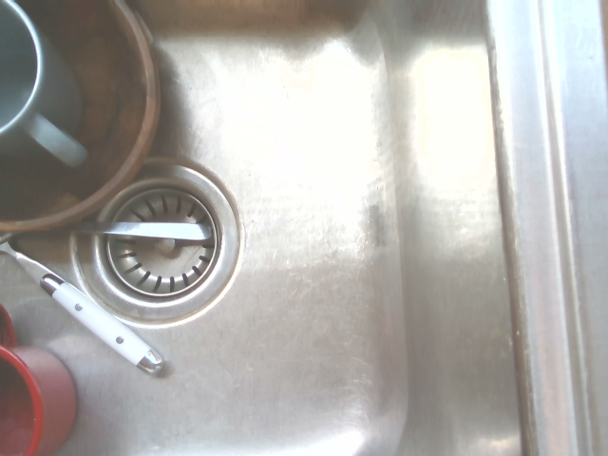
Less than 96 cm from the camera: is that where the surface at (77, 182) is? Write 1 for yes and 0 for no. 1
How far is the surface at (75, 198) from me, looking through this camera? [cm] The depth is 41.5 cm.
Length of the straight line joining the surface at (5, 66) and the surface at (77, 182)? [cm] My estimate is 8.8 cm.
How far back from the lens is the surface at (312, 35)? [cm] The surface at (312, 35) sits about 42.6 cm away.
